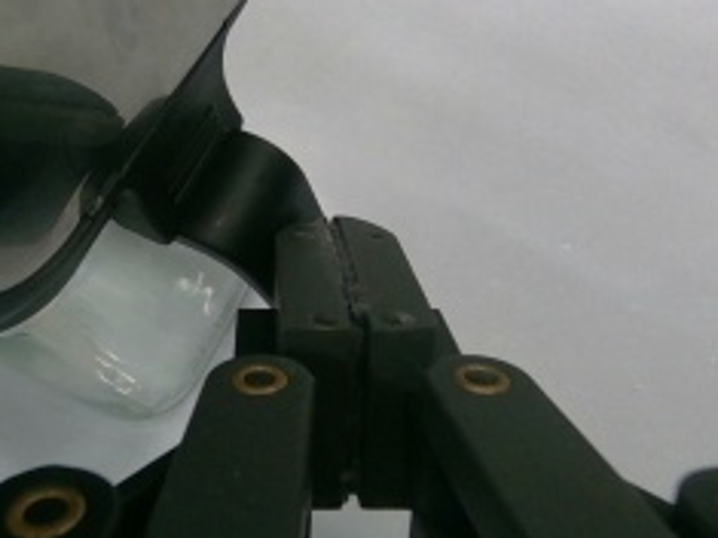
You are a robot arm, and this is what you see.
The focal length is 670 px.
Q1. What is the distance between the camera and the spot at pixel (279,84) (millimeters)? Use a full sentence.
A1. Seen from the camera, the spot at pixel (279,84) lies at a depth of 195 mm.

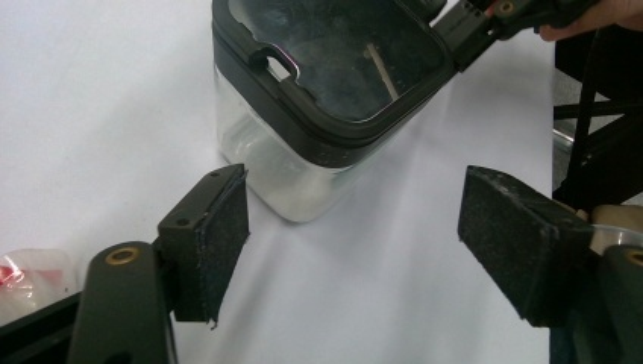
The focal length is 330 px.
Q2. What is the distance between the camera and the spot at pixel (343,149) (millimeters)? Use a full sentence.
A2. Seen from the camera, the spot at pixel (343,149) lies at a depth of 109 mm.

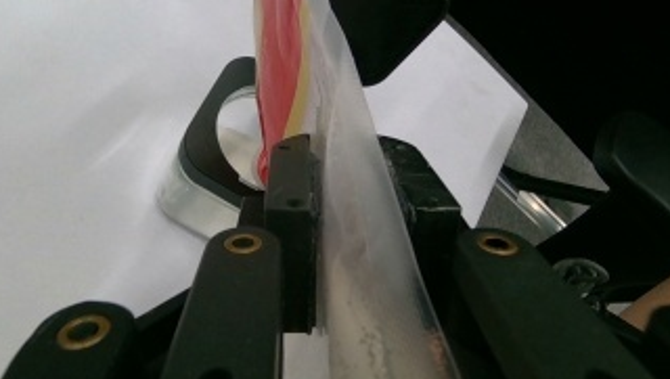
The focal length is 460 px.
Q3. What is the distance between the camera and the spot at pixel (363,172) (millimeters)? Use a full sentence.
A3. Seen from the camera, the spot at pixel (363,172) lies at a depth of 87 mm.

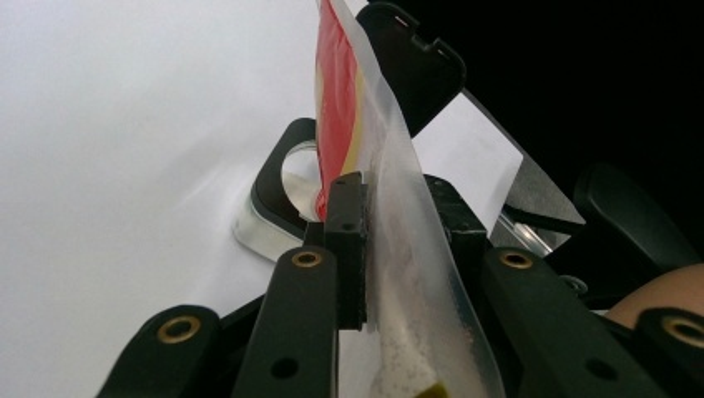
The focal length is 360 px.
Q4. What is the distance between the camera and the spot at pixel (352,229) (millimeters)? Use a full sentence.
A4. Seen from the camera, the spot at pixel (352,229) lies at a depth of 84 mm.

